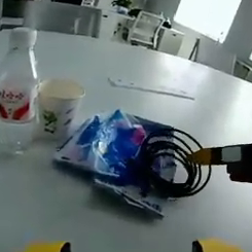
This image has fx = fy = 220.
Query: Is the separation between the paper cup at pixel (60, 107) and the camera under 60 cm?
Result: Yes.
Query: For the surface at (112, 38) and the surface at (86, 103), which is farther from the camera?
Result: The surface at (112, 38).
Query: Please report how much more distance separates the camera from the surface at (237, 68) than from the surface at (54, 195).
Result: 213.4 cm.
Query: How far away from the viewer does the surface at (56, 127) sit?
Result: 32.3 cm.
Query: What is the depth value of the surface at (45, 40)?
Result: 82.2 cm.
